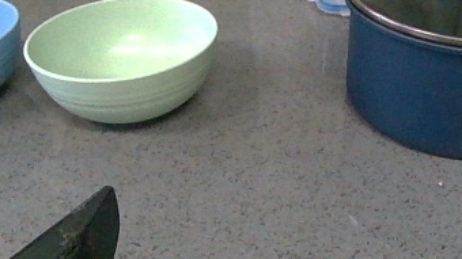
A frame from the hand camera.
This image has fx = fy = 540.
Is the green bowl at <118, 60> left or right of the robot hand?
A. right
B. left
B

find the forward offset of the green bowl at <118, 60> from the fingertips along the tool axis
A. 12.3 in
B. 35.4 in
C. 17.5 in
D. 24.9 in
A

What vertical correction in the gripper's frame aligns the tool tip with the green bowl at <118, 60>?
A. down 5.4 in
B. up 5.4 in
A

